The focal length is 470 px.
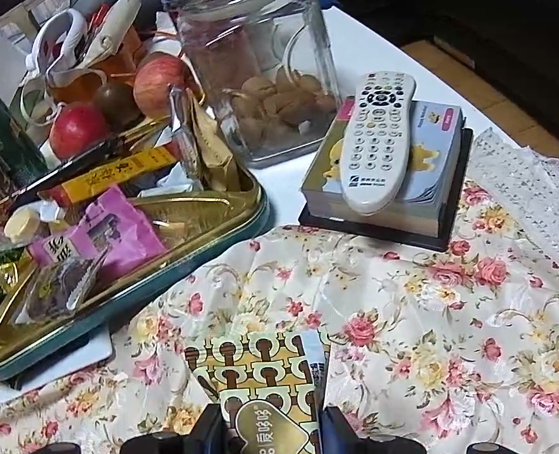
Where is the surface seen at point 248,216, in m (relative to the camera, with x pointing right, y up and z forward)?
(-0.024, 0.008, 0.372)

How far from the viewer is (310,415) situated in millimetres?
132

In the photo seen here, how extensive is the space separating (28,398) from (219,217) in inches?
8.47

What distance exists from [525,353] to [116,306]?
29.6 centimetres

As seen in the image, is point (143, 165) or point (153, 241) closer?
point (153, 241)

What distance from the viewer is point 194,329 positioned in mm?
330

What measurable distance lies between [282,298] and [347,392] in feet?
0.28

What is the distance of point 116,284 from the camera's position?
34.1 centimetres

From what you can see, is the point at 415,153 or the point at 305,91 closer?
the point at 415,153

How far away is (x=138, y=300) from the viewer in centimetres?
35.1

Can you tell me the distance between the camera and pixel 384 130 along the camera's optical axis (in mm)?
346

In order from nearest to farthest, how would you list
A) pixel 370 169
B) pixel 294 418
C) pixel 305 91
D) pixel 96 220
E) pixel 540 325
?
pixel 294 418 < pixel 540 325 < pixel 370 169 < pixel 96 220 < pixel 305 91

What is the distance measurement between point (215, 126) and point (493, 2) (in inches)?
23.72

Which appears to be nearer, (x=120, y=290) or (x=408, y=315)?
(x=408, y=315)

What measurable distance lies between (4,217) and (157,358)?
22.4cm

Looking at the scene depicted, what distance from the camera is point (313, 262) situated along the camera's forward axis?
355mm

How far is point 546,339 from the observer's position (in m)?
0.27

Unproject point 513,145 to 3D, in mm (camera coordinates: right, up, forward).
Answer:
(211, 81, 391)

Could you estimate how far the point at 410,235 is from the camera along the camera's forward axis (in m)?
0.35

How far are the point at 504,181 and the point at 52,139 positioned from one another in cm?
47.0

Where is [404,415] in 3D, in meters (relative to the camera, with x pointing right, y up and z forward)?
(0.078, -0.114, 0.267)

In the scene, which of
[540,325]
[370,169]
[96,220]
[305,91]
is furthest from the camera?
[305,91]

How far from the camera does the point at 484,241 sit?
1.092ft
